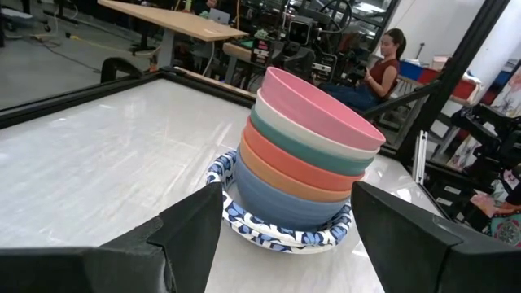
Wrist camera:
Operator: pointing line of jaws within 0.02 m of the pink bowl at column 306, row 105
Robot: no
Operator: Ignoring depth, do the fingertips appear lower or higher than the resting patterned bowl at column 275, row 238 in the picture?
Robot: higher
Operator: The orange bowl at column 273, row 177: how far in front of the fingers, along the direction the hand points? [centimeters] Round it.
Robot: around 15 cm
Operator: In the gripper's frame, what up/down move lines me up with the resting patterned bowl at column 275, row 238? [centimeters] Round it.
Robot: 12 cm down
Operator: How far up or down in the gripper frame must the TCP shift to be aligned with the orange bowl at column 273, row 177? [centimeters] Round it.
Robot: 6 cm down
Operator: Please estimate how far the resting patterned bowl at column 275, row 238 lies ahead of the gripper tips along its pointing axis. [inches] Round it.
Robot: around 5 in
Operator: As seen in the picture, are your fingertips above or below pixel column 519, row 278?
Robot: above
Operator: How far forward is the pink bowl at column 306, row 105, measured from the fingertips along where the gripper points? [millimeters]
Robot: around 138 mm
